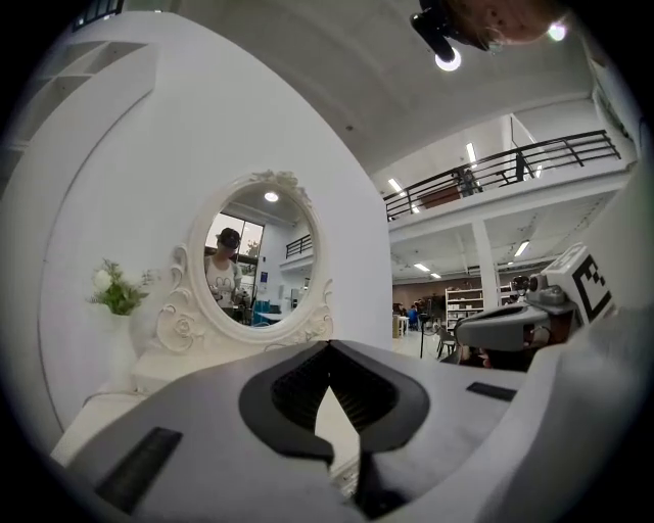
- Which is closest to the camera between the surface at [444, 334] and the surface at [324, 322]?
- Should be the surface at [324, 322].
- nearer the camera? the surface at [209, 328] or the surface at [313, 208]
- The surface at [209, 328] is the nearer one.
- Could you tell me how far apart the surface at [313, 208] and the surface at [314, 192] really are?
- Straight line: 116 millimetres.
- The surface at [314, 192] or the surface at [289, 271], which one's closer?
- The surface at [289, 271].
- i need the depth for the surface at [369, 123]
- 3250 millimetres from the camera.
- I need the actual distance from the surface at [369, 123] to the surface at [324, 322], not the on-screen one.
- Looks like 4913 millimetres.
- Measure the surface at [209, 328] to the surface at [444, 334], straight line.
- They're about 4077 millimetres apart.
